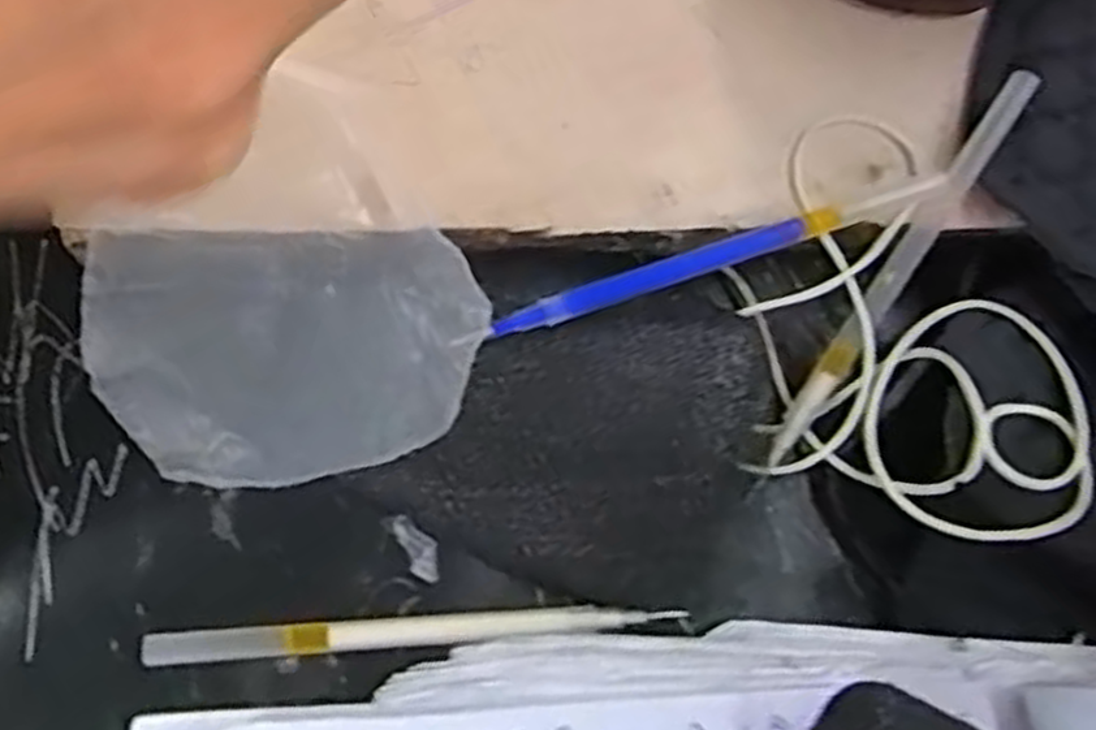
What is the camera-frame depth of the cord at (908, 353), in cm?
24.6
